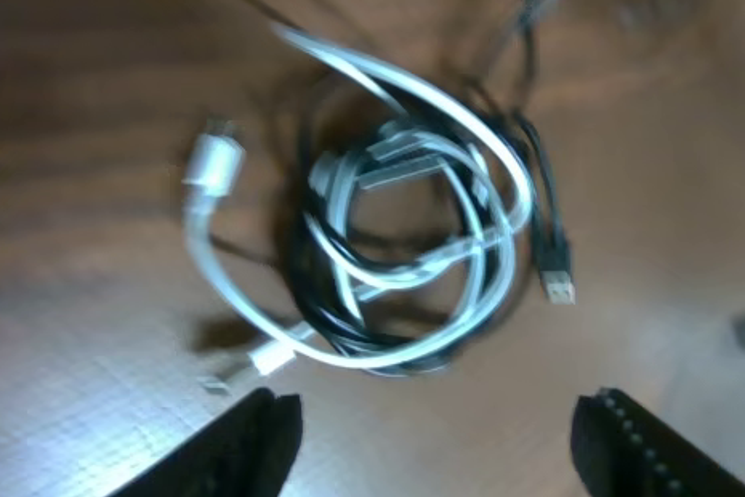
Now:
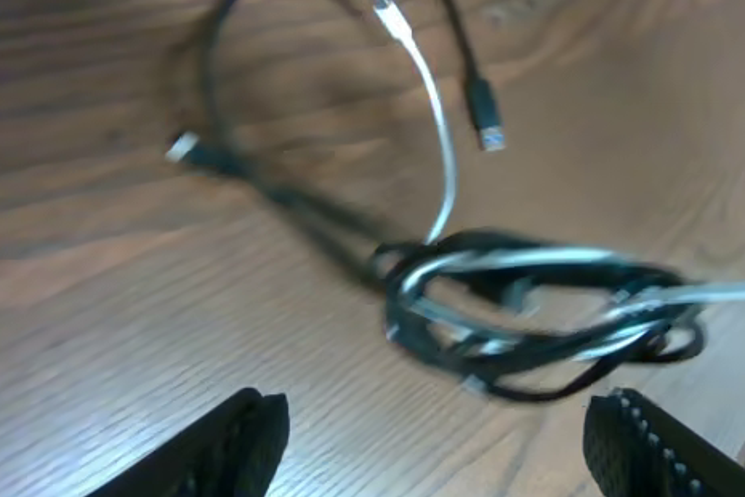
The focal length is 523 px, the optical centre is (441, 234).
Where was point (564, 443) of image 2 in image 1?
hidden
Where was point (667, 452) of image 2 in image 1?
on the gripper
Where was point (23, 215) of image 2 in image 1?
[154, 173]
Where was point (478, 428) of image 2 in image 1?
[549, 449]
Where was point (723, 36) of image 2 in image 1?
out of view
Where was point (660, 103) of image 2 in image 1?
out of view
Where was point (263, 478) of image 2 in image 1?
on the gripper
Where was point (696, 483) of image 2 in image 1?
on the gripper
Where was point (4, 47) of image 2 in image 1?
out of view
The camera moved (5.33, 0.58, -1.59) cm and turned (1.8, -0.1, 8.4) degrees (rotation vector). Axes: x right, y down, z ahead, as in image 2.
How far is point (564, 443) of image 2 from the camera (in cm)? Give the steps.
In image 1: hidden, so can't triangulate
Depth ≈ 32.2 cm
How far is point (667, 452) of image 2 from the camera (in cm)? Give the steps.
In image 1: it moves with the camera, so can't triangulate
Depth ≈ 7.1 cm
